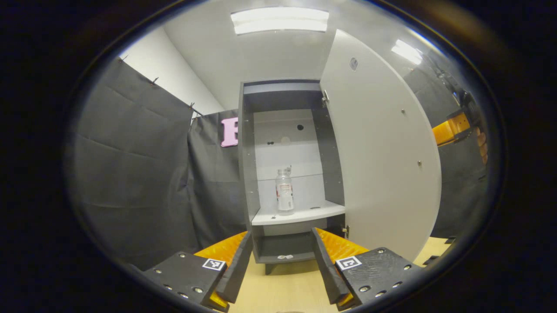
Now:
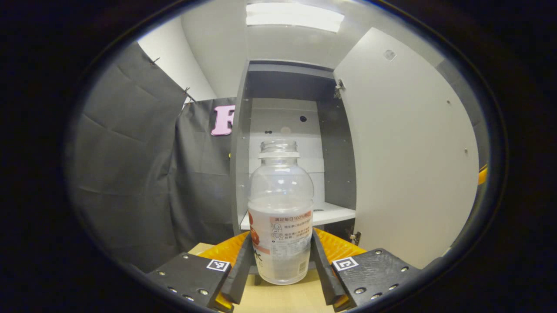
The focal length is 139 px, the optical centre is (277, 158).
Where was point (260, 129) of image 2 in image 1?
[263, 141]
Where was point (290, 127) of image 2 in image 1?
[289, 136]
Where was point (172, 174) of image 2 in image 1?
[190, 184]
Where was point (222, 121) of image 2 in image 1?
[230, 133]
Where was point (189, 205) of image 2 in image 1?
[208, 211]
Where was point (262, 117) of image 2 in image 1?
[264, 130]
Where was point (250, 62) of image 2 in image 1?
[244, 84]
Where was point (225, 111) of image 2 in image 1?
[231, 123]
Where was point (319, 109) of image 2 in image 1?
[314, 116]
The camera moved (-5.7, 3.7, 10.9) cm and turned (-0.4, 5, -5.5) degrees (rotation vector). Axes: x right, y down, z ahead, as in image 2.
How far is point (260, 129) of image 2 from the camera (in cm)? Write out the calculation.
Same point in image 1: (263, 141)
Lens distortion: small
Without the rotation = (263, 141) rotated by (0.4, -5, 5.5) degrees = (252, 138)
Shift in y = 138 − 129 = 9 px, too small to triangulate
Depth ≈ 69.9 cm
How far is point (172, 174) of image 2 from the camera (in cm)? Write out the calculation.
Same point in image 1: (190, 184)
Lens distortion: too large to triangulate
Depth ≈ 87.8 cm
